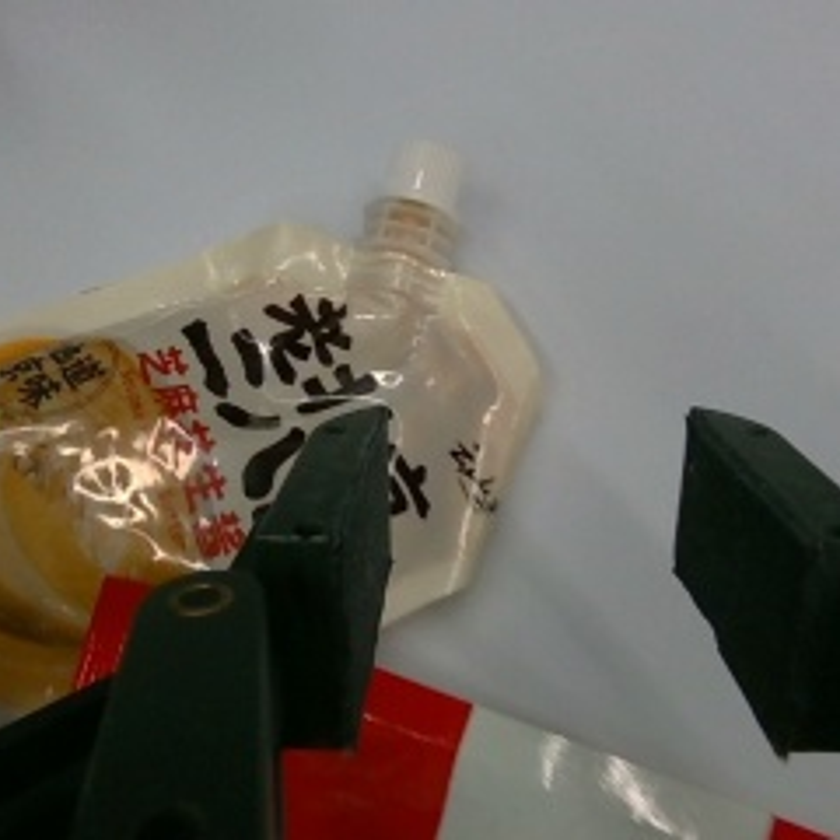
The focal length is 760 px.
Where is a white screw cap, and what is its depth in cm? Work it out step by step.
Position in the image: (425, 180)
Edge pixels: (393, 162), (455, 185)
Size in pixels = sqrt((455 - 393)**2 + (185 - 162)**2) = 66 px
True size ~ 1.5 cm
Depth = focal length * true size / size in pixels = 760 * 1.5 / 66 = 17.3 cm
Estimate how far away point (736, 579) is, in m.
0.08
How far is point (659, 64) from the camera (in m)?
0.22
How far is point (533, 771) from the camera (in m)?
0.13
